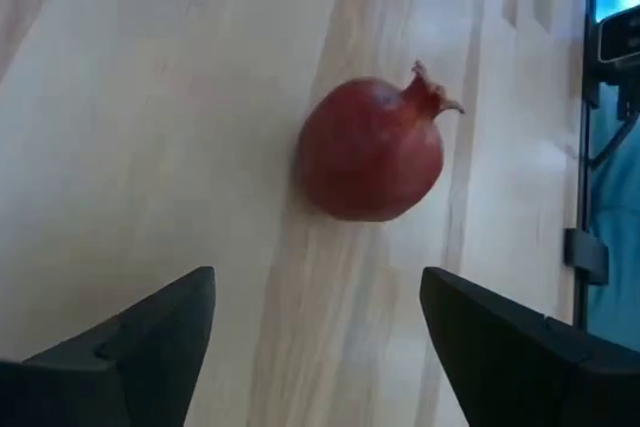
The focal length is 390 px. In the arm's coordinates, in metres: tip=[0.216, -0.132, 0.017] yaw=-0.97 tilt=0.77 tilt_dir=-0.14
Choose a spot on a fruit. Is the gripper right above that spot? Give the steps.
Fruit: pixel (371, 147)
Spot straight below the gripper: (270, 285)
Gap right in the picture ≈ 0.009 m
Gap up in the picture ≈ 0.039 m
Picture right, in the arm's axes = (cos(yaw), sin(yaw)) = (cos(-0.97), sin(-0.97)) = (0.565, -0.825)
Picture up, in the arm's axes = (-sin(yaw), cos(yaw)) = (0.825, 0.565)
Move = gap right * picture right + gap up * picture up = 0.009 * (0.565, -0.825) + 0.039 * (0.825, 0.565) = (0.037, 0.015) m
Goal = tip + move = (0.216, -0.132) + (0.037, 0.015) = (0.253, -0.117) m
Length of the move = sqrt(0.037^2 + 0.015^2) = 0.040 m
Lined up (within 0.02 m)? 0.040 >= 0.02, so no
